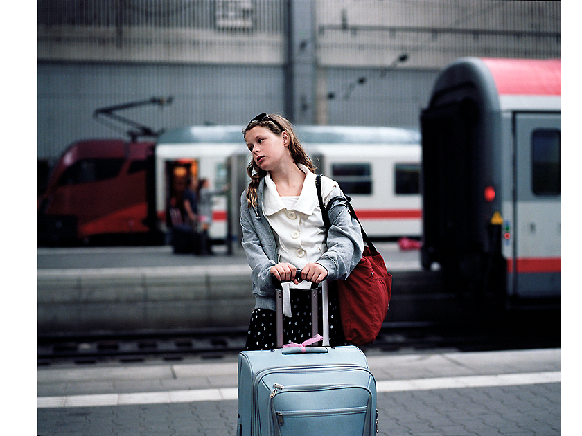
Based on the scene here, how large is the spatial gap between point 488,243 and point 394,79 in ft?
53.3

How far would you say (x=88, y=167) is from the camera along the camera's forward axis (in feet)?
59.7

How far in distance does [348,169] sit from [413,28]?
7.93 meters

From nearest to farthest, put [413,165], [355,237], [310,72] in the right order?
[355,237] < [413,165] < [310,72]

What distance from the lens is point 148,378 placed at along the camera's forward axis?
5305mm

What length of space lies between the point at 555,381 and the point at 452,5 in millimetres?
19320

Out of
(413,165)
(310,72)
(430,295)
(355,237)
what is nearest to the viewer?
(355,237)

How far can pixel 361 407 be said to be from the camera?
2299 mm

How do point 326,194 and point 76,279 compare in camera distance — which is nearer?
point 326,194

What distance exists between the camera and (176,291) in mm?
8784

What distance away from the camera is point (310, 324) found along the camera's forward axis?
2.74m

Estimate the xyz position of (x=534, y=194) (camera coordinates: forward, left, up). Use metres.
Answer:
(7.56, -2.71, 0.26)

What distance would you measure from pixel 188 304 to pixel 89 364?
6.84 ft

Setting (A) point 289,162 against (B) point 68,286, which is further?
(B) point 68,286

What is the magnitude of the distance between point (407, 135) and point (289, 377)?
15484 mm

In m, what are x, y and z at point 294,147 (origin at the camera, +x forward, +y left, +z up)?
(2.74, -0.01, 0.28)

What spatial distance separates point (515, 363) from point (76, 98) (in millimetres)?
18398

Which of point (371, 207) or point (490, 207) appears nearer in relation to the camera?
point (490, 207)

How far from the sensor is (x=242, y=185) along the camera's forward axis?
13.3 meters

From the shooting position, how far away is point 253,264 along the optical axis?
2.61 metres

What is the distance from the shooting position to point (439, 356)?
19.2ft

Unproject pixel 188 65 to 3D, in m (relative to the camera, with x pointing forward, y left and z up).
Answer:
(21.63, 3.26, 4.85)

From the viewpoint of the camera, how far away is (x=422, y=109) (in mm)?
8879
